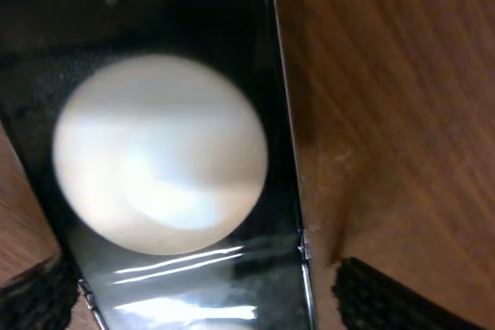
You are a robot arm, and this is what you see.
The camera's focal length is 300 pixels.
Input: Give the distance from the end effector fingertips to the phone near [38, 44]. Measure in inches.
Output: 3.1 inches
